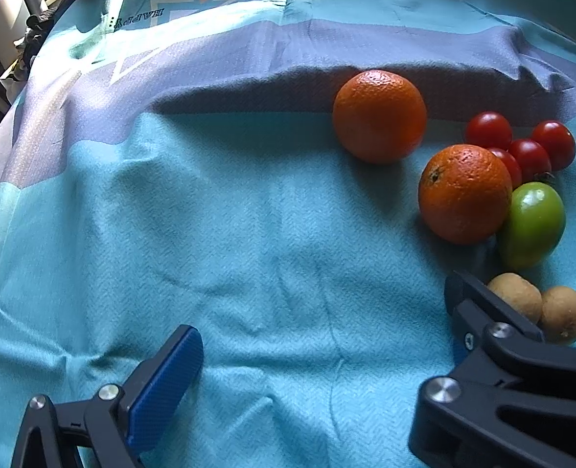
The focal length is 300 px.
Q: distance between the surface at (127, 297) and the surface at (334, 192)?
0.101 metres
Q: distance between the surface at (457, 167) and the surface at (325, 268)?
0.066 metres
Q: distance between the surface at (538, 254) and the surface at (511, 298)?
0.028 metres
If I'm looking through this camera, how far away is the surface at (127, 297)?
0.101 metres
Give me the range from the camera to the surface at (334, 192).
0.138 metres
